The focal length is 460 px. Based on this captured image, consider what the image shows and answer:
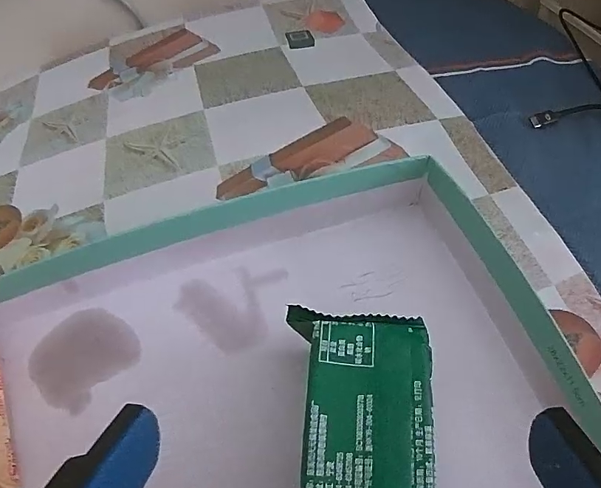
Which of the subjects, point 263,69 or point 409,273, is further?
point 263,69

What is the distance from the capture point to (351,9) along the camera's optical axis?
351 mm

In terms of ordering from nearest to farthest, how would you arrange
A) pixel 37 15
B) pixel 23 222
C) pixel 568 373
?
pixel 568 373 → pixel 23 222 → pixel 37 15

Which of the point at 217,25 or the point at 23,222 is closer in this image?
the point at 23,222

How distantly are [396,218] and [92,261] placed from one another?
142 mm

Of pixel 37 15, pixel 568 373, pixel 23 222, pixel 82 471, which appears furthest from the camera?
pixel 37 15

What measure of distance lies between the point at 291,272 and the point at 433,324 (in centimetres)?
6.5

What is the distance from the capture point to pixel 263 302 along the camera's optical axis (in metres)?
0.192

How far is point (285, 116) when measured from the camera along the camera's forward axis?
0.888ft

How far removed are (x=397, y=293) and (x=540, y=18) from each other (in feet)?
1.274

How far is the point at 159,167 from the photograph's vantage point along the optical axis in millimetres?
249

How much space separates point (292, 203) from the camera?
19.8cm

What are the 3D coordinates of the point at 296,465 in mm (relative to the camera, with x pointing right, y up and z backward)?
(-3, -79, -149)

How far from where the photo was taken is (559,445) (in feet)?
0.254

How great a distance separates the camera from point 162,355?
0.178 metres

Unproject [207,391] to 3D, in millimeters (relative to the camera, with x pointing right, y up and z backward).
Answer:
(-37, -57, -168)

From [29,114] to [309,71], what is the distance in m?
0.220

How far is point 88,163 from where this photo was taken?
25.9 centimetres

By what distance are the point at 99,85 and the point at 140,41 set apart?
0.188 ft

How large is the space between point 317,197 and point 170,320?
8.3 cm

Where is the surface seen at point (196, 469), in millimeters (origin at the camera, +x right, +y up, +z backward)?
(-40, -82, -149)

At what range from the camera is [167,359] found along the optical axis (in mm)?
176
